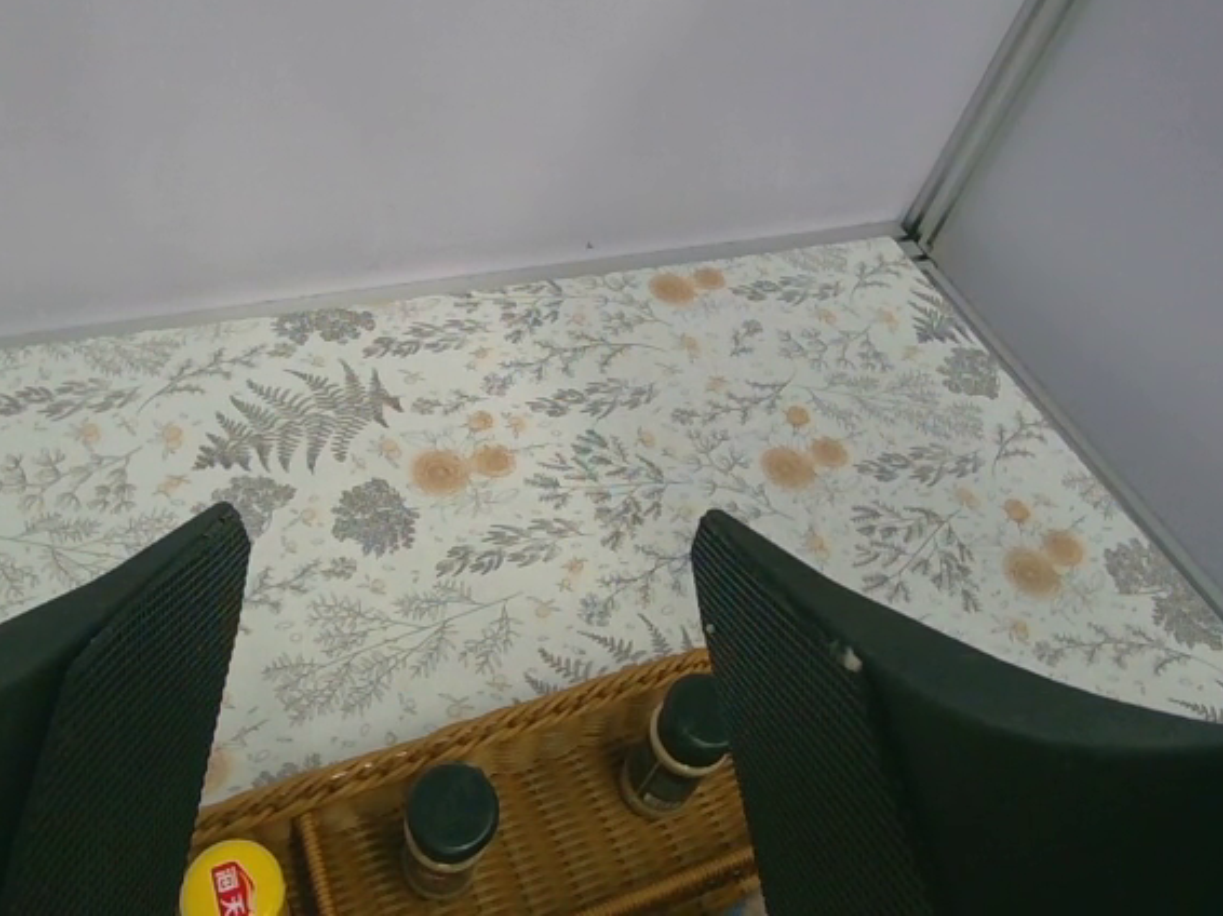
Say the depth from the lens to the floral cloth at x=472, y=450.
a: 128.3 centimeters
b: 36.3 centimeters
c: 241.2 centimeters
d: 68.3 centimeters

d

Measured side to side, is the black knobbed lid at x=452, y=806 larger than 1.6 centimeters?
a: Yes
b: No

a

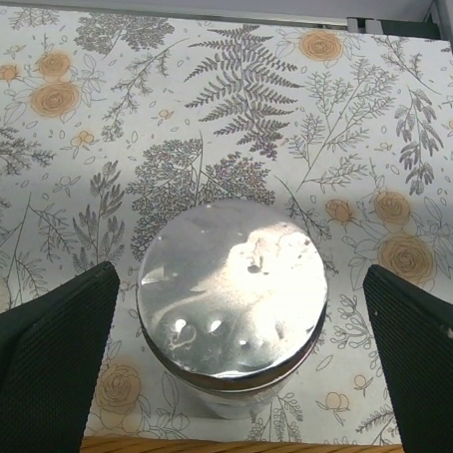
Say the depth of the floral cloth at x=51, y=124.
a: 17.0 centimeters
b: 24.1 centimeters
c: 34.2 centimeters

c

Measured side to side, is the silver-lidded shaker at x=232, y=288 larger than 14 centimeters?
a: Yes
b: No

b

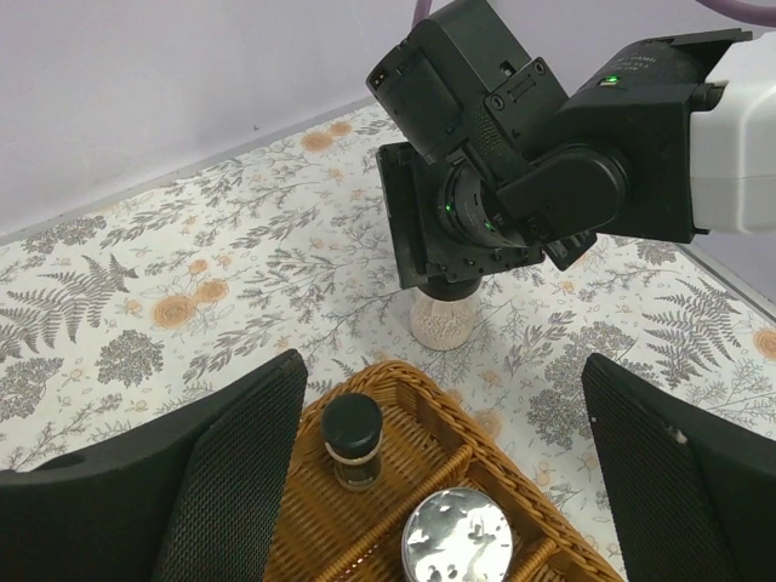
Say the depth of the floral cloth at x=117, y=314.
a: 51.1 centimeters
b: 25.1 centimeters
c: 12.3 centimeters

a

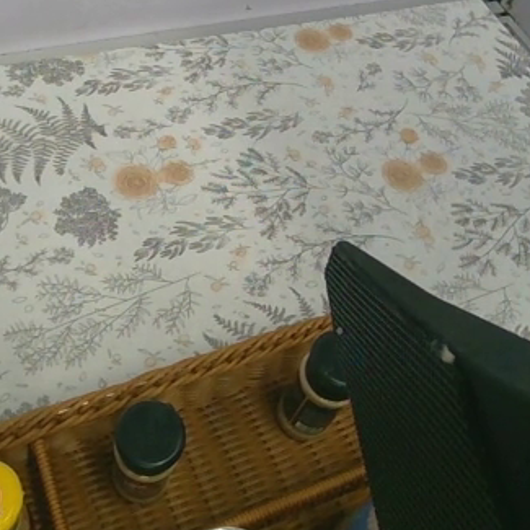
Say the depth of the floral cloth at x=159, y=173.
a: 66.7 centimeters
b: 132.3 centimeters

a

